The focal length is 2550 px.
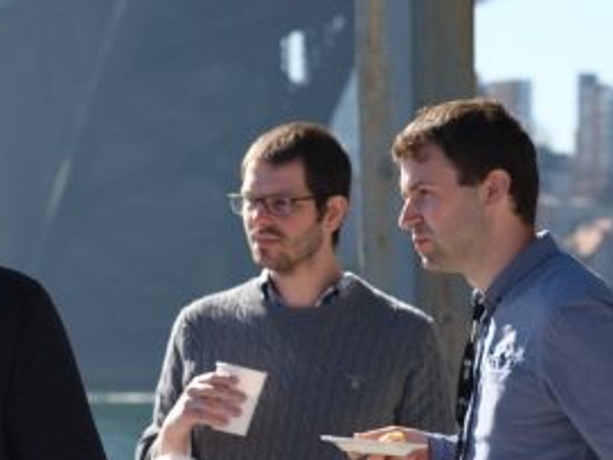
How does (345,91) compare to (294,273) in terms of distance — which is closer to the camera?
(294,273)

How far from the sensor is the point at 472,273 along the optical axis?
10.4 ft

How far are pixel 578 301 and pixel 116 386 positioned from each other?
2338 inches

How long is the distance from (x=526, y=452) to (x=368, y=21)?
5.96 ft

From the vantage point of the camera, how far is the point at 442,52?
4674mm

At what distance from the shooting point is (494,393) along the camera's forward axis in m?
3.07

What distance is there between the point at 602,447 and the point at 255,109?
54154 mm

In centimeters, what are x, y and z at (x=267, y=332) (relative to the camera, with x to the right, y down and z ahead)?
(-6, 15, 385)

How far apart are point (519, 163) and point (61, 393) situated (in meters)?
0.72

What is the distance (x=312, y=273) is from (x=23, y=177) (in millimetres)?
54242

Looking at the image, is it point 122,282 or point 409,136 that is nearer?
point 409,136

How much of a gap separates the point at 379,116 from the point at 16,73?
51902 millimetres

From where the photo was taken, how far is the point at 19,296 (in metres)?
2.69

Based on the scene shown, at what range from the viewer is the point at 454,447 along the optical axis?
3440mm

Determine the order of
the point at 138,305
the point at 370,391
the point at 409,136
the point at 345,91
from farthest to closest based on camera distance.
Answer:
the point at 138,305 → the point at 345,91 → the point at 370,391 → the point at 409,136

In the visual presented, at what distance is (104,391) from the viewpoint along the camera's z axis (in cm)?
6221

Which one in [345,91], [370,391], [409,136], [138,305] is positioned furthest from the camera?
[138,305]

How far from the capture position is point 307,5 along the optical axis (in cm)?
5155

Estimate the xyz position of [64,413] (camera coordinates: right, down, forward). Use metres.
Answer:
(-0.26, 0.20, 2.70)

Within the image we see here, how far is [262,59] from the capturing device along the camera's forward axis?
57935mm

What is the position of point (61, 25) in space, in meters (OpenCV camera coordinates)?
(-5.38, -4.49, 55.91)

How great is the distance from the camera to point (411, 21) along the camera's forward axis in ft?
15.2

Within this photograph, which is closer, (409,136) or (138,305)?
(409,136)
